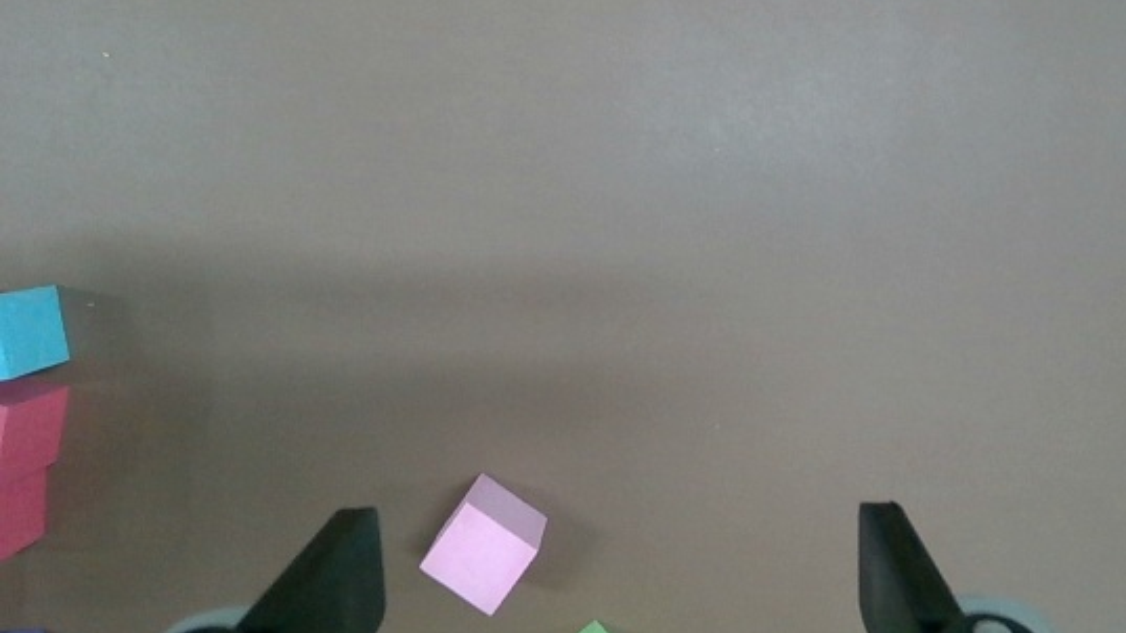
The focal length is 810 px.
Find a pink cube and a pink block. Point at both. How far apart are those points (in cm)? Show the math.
Pink cube: pixel (34, 403), depth ≈ 57.8 cm
Pink block: pixel (487, 541), depth ≈ 57.1 cm
Offset across the image ≈ 34.2 cm
Depth offset = 57.8 − 57.1 = 0.7 cm
Straight-line distance = √(offset across the image² + depth offset²) = √(34.2² + 0.7²) = 34.2 cm
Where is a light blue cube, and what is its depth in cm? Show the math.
Position in the image: (34, 342)
Edges: (22, 292), (35, 370)
Size in the image = √((35 − 22)² + (370 − 292)²) = 79 px
Real size ≈ 5.7 cm
Depth = focal length × real size / size in the image = 810 × 5.7 / 79 = 58.4 cm
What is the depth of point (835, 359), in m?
0.63
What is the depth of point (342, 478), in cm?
62.4
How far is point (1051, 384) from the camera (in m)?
0.64
